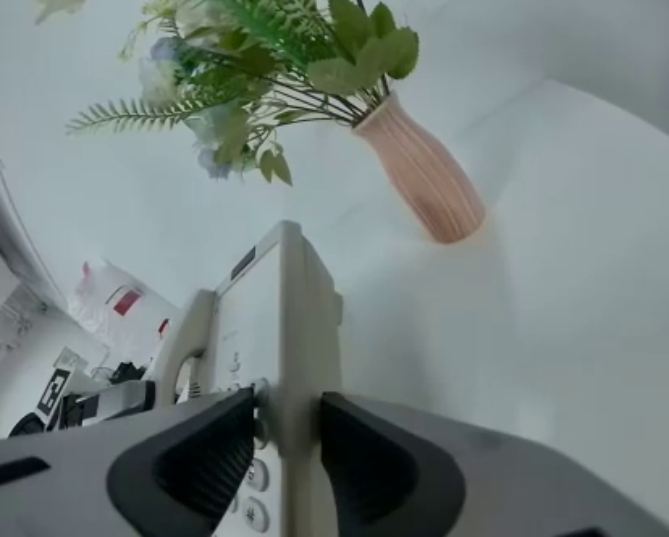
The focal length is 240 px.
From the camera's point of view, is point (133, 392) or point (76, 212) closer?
point (133, 392)

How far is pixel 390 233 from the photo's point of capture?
1.021 feet

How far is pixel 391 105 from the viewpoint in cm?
15.4

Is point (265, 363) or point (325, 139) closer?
point (265, 363)

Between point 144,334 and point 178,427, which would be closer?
point 178,427

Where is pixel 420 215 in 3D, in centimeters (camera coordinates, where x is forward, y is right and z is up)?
(22.0, 7.9, 4.7)

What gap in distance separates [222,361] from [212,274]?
0.634m

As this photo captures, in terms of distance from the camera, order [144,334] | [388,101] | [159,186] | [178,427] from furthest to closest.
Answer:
1. [144,334]
2. [159,186]
3. [388,101]
4. [178,427]

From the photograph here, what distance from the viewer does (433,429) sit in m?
0.072

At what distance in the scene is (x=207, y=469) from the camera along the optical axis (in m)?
0.060

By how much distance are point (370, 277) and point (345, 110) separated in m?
0.178

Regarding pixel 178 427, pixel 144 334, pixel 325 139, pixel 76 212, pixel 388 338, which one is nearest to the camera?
pixel 178 427

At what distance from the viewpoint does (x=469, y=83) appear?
264mm

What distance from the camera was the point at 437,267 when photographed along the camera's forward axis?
0.726 ft

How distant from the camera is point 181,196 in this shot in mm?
482

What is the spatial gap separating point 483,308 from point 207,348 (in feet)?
0.650

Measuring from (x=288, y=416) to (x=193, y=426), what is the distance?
0.044m

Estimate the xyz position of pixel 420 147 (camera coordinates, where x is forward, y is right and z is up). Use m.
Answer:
(0.174, 0.067, 0.089)

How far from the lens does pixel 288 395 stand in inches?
3.89

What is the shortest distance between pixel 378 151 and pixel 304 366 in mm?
162

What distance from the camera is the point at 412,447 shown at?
0.062 metres

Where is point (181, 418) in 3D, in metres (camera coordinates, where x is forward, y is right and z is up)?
(0.065, -0.051, -0.053)

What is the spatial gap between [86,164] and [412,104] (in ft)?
2.632
